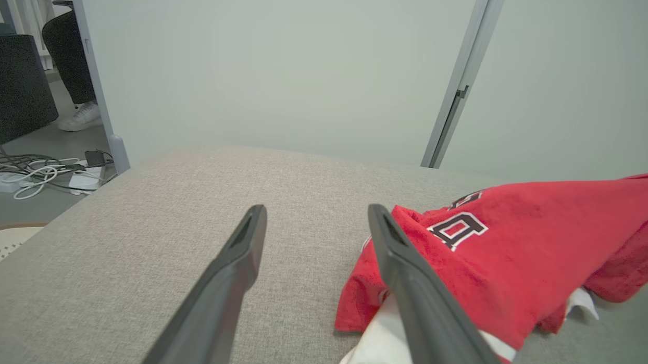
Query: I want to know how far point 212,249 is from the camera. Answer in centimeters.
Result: Close to 24.3 cm.
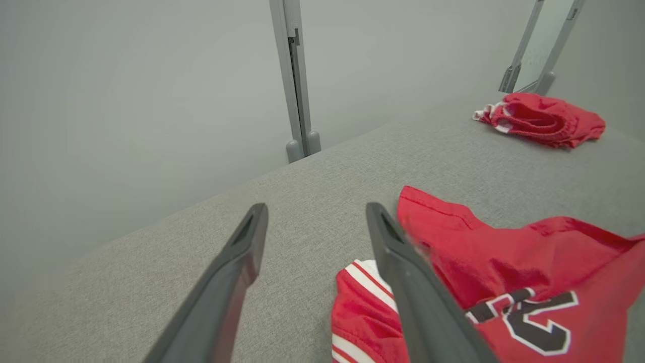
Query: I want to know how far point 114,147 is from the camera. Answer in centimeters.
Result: Close to 47.2 cm.
